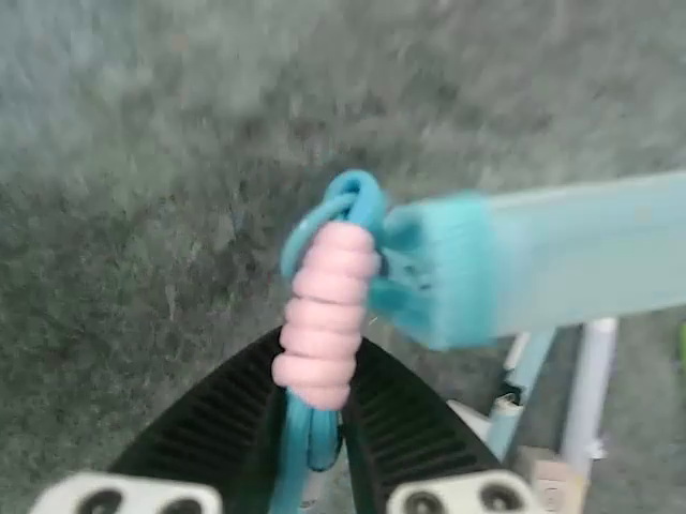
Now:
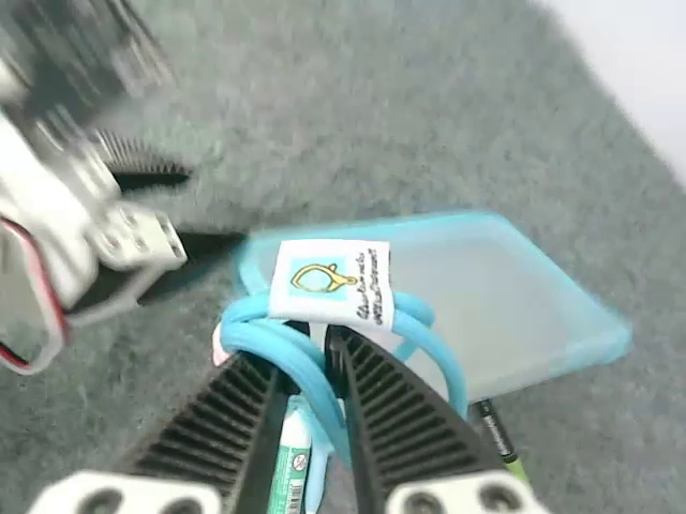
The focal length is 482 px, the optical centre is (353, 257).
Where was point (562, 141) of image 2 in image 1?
out of view
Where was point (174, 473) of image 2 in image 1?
on the gripper
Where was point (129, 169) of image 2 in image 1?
out of view
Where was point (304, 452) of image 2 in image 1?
hidden
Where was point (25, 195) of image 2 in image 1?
out of view
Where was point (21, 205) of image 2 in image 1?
out of view
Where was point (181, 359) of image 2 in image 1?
hidden
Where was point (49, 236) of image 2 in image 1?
out of view
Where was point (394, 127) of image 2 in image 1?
out of view
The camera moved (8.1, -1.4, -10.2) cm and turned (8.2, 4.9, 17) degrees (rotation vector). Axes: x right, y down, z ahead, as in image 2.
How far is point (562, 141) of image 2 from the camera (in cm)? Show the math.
Match in image 1: out of view, so can't triangulate
Depth by eye ≈ 38.2 cm
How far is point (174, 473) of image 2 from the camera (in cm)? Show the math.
Match in image 1: it moves with the camera, so can't triangulate
Depth by eye ≈ 8.0 cm
